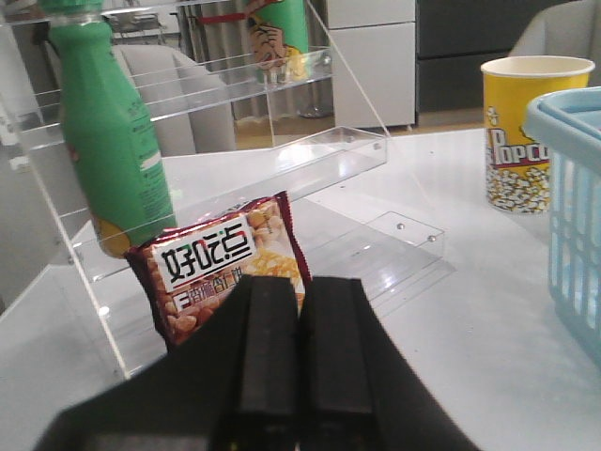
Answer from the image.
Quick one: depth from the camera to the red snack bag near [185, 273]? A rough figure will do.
35 cm

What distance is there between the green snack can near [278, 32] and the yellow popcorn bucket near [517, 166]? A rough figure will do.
33 cm

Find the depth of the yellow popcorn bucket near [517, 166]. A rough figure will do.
57 cm

